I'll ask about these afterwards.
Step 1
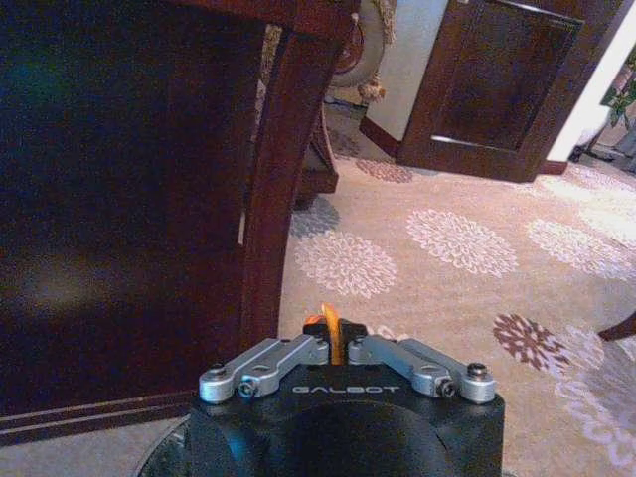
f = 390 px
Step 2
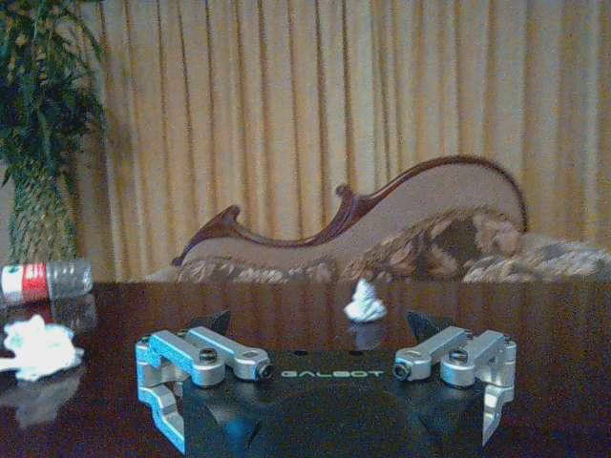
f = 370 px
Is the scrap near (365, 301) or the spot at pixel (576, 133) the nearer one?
The scrap near (365, 301)
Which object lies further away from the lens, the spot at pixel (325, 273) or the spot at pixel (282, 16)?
The spot at pixel (282, 16)
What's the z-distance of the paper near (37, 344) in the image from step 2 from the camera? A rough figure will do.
0.3 meters
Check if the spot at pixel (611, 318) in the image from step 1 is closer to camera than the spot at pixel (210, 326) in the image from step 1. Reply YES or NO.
NO
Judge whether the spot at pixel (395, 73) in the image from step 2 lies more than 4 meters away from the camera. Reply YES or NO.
NO
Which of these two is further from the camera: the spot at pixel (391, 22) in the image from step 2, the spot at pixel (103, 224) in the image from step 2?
The spot at pixel (103, 224) in the image from step 2
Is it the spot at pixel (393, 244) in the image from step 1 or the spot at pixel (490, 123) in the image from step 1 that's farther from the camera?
The spot at pixel (490, 123) in the image from step 1
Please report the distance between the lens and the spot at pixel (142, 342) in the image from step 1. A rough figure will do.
0.8 meters
